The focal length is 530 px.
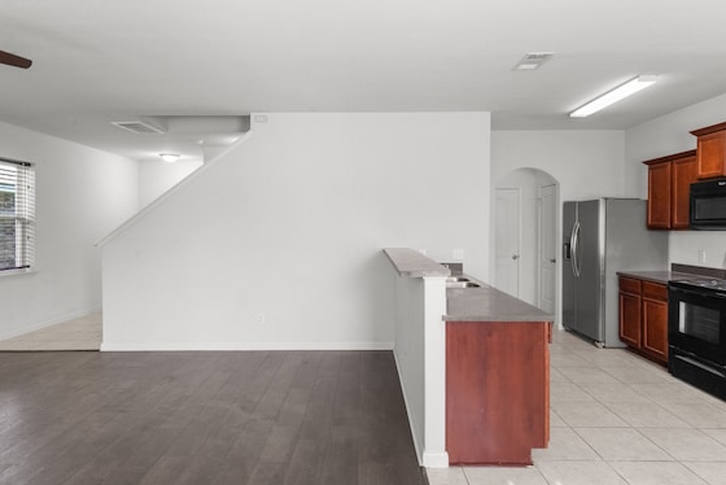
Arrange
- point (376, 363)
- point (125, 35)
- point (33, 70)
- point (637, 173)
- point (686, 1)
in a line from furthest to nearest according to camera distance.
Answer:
point (637, 173) → point (376, 363) → point (33, 70) → point (125, 35) → point (686, 1)

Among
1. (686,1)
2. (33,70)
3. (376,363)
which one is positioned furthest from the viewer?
(376,363)

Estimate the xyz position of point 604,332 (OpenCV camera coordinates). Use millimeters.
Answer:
(2656, 990, 5757)

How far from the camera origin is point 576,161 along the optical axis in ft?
21.5

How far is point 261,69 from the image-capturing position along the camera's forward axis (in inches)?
160

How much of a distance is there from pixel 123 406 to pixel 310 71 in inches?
114

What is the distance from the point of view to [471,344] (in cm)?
291

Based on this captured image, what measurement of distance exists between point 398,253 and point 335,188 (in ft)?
4.53

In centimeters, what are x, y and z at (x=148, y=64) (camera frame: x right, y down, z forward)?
(-160, -133, 393)

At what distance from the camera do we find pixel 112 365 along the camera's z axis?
199 inches

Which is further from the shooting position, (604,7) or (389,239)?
(389,239)

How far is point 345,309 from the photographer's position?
564cm

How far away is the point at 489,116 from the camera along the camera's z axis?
5.55 m

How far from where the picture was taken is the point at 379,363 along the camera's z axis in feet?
16.6

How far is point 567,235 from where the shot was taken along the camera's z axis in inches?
254

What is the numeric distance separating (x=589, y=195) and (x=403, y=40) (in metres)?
4.10

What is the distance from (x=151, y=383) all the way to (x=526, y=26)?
13.1ft

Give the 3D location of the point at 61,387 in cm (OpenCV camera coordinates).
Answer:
(-250, 120, 438)

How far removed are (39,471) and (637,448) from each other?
3.43 meters

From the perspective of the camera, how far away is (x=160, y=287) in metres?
5.67

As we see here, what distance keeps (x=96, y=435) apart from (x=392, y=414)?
1.94m

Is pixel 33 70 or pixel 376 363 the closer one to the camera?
pixel 33 70

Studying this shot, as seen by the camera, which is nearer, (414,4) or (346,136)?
(414,4)
